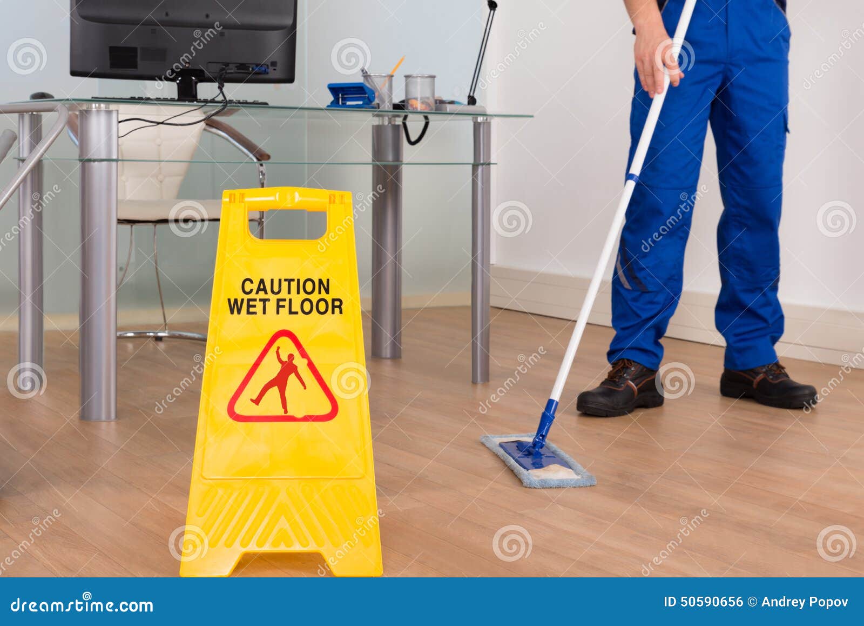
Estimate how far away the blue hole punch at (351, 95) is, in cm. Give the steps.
Endpoints: (330, 94), (375, 95)
True span ~ 12.0 cm
Apparent span = sqrt((375 - 330)**2 + (95 - 94)**2) = 45 px
Focal length ~ 990 px
Depth = focal length * true span / apparent span = 990 * 12.0 / 45 = 264.0 cm
